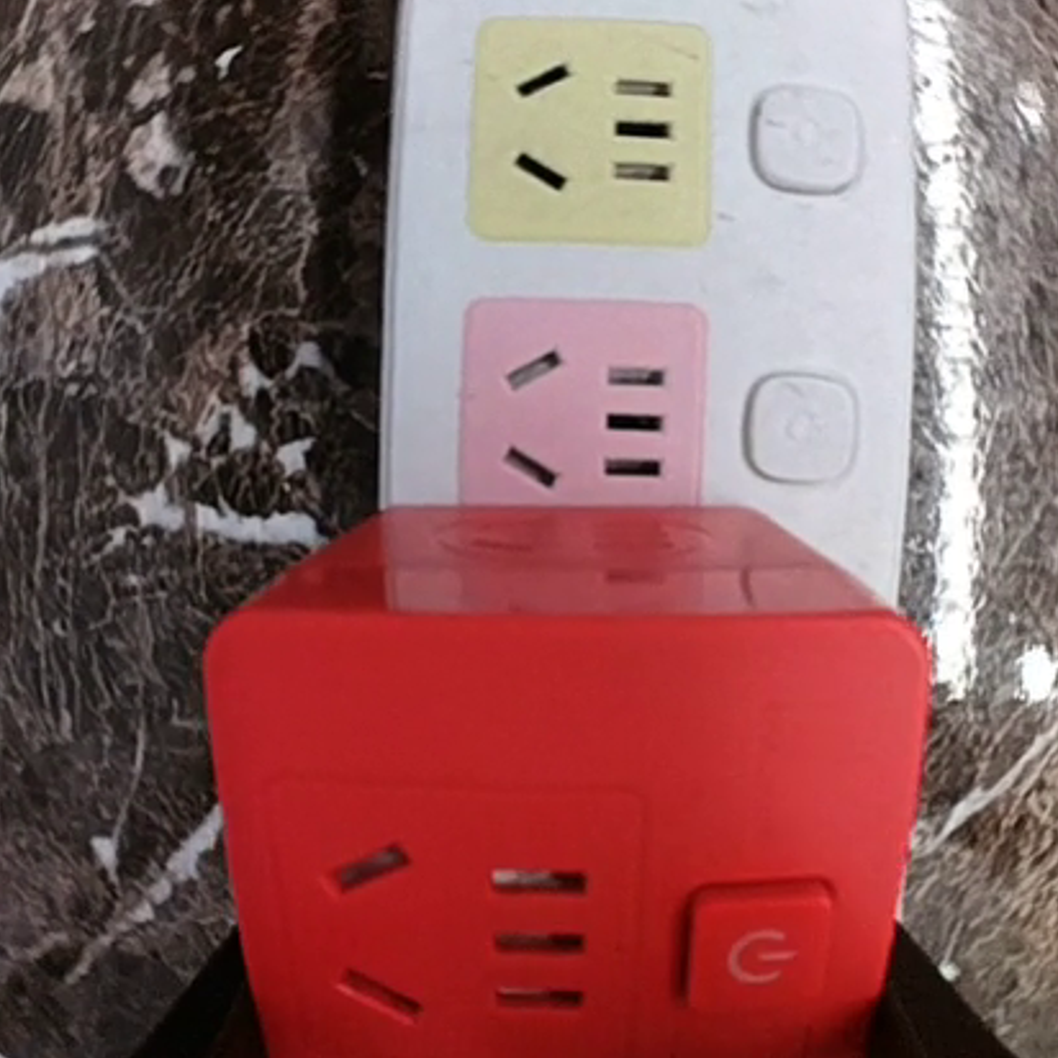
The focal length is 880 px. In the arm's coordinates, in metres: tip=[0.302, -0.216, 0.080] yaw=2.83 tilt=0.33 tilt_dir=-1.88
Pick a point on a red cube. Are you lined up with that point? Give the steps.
Red cube: at (568, 807)
Going straight down, the gripper lands at: (568, 943)
Offset right in the picture ≈ 0.000 m
Offset up in the picture ≈ 0.030 m
Picture right, in the arm's axes = (cos(yaw), sin(yaw)) = (cos(2.83), sin(2.83)) = (-0.952, 0.307)
Picture up, in the arm's axes = (-sin(yaw), cos(yaw)) = (-0.307, -0.952)
Move = offset right × picture right + offset up × picture up = 0.000 × (-0.952, 0.307) + 0.030 × (-0.307, -0.952) = (-0.009, -0.029) m
New position = tip + move = (0.302, -0.216) + (-0.009, -0.029) = (0.293, -0.245) m
Distance to move = √((-0.009)² + (-0.029)²) = 0.030 m
Lined up (within 0.02 m)? 0.030 ≥ 0.02, so no
